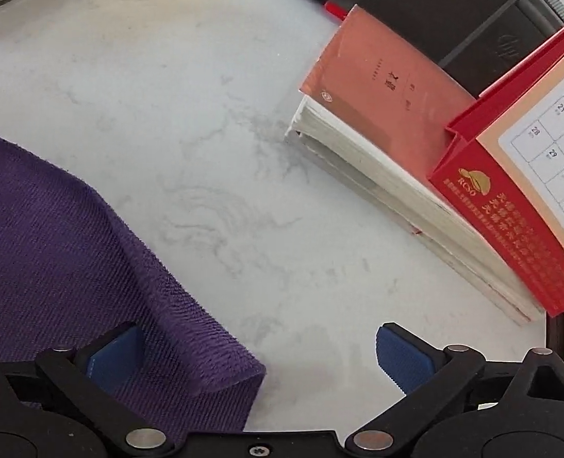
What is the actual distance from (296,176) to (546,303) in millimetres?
224

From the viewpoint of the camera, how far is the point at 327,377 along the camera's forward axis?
186 mm

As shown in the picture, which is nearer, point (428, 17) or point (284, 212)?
point (284, 212)

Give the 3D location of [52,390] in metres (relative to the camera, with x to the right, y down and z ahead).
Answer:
(-0.050, 0.035, 0.068)

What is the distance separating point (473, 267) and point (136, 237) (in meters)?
0.23

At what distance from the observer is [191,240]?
0.602 ft

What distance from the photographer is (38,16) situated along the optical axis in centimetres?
19.5

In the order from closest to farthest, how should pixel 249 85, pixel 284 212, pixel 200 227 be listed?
pixel 200 227
pixel 284 212
pixel 249 85

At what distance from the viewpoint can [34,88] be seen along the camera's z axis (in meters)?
0.17

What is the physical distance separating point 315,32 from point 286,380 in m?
0.29

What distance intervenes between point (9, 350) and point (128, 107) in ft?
0.47

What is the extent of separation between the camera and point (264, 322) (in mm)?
183

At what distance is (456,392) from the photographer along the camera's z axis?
6.8cm

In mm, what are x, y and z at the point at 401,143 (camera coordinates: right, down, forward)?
(79, -56, 242)

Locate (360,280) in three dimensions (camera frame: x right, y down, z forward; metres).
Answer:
(0.046, 0.030, 0.221)

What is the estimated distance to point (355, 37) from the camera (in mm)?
276

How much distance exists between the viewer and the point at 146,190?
18.3 cm

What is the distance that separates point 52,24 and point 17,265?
0.17 meters

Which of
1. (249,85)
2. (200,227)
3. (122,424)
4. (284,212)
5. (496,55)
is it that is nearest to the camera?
(122,424)

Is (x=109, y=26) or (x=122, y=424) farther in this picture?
(x=109, y=26)

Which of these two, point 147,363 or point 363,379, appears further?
point 363,379

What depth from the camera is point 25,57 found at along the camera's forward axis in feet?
0.59

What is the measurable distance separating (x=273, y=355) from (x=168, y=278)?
62 mm
